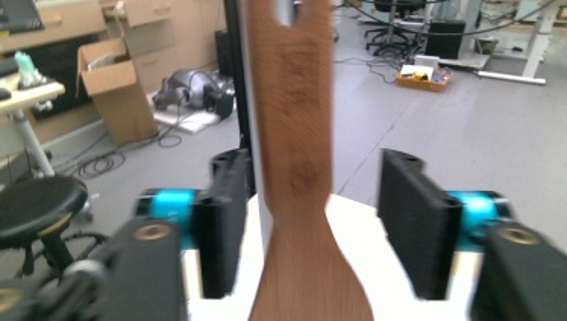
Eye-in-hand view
(1) Work out how far the spatula at (299, 167) is from the camera's viewpoint. In m, please.
Solution: 0.10 m
(2) Could you estimate how far the surface at (222, 114) is from the camera? In m, please.
Solution: 2.38 m
(3) Let me know the depth of the surface at (81, 152). In m, please.
Solution: 2.10 m
(4) Quick check: how far is the spatula at (299, 167) from the surface at (457, 115)? In m, please.
Solution: 2.49 m
(5) How much depth separates the surface at (457, 115) from the surface at (464, 46)? In m, please.
Solution: 0.94 m
